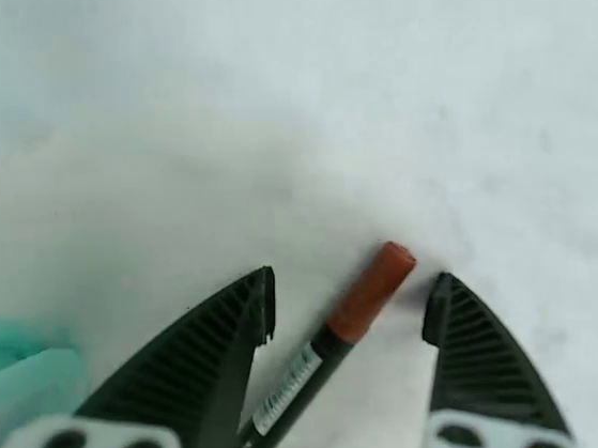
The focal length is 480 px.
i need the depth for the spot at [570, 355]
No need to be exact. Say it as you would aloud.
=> Five inches
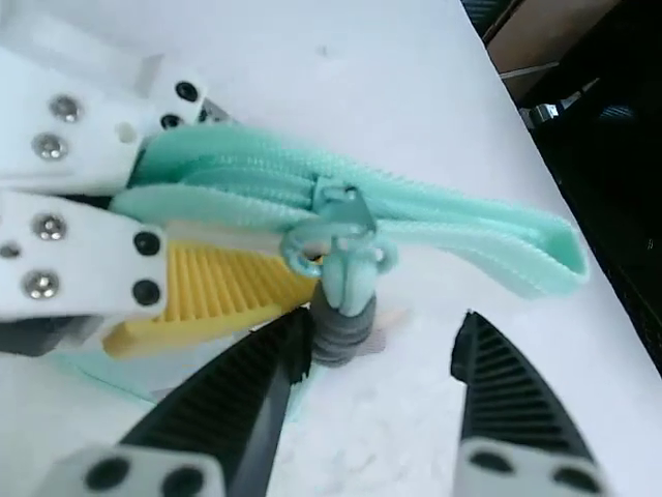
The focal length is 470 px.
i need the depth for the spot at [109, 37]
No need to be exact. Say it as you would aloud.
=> Thirteen inches
